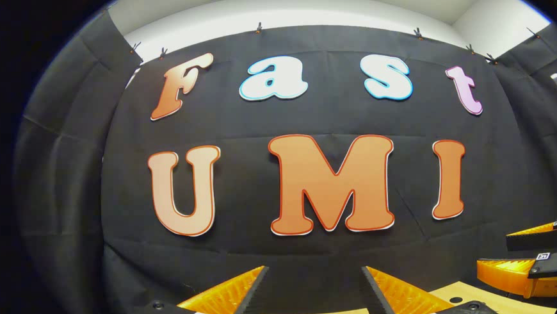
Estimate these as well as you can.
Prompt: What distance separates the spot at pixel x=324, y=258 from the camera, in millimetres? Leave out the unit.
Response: 546

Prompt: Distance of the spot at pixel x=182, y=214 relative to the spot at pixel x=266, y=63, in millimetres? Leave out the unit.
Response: 696

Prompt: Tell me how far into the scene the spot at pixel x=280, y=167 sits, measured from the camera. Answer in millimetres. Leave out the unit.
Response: 614

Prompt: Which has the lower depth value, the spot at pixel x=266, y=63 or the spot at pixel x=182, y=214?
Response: spot at pixel x=182, y=214

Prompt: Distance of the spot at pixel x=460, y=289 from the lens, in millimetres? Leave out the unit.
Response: 418

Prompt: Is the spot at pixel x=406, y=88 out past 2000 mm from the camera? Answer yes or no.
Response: no

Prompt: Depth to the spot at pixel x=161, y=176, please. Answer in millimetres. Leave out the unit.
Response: 676

